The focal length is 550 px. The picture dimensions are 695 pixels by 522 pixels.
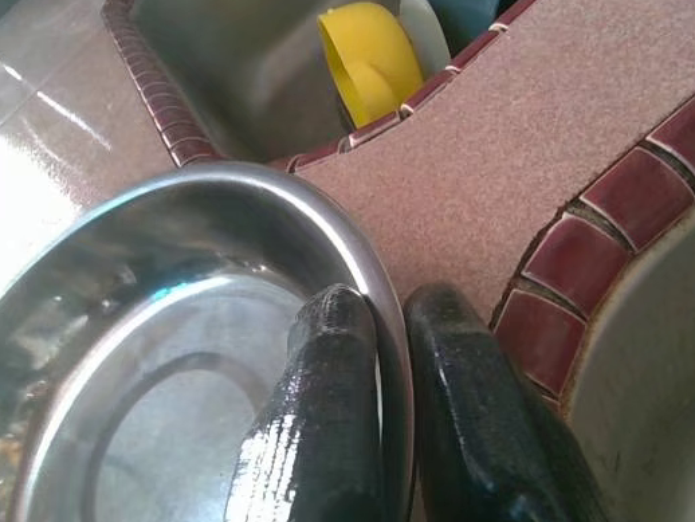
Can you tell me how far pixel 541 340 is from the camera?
0.110m

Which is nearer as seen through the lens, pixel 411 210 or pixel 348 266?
pixel 348 266

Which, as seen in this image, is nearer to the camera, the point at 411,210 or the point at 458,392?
the point at 458,392

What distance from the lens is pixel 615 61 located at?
0.134 m

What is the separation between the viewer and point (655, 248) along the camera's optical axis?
114 mm

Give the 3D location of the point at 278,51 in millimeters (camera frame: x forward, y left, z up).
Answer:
(519, 66, 199)

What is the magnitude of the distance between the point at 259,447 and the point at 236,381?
0.087m

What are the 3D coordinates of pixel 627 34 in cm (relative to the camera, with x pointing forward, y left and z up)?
(13.7, -7.0, 5.7)

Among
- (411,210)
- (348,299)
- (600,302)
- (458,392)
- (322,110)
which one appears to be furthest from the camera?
(322,110)

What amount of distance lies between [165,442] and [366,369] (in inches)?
3.88

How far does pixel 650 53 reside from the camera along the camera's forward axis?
0.130 m

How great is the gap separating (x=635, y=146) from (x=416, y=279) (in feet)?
0.184

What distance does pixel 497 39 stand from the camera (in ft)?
0.534

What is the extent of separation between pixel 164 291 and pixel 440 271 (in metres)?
0.092

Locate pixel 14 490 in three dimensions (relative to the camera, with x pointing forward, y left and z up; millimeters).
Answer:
(156, 98, -67)

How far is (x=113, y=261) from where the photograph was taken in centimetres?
16.4

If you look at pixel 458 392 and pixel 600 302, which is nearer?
pixel 458 392

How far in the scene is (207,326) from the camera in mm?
159

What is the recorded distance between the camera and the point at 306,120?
47.8 centimetres

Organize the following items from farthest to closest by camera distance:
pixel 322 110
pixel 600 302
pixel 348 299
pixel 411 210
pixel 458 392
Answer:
pixel 322 110 → pixel 411 210 → pixel 600 302 → pixel 348 299 → pixel 458 392

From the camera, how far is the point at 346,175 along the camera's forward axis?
16.0 cm

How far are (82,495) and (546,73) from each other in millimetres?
174

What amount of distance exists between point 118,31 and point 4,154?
4.47 inches
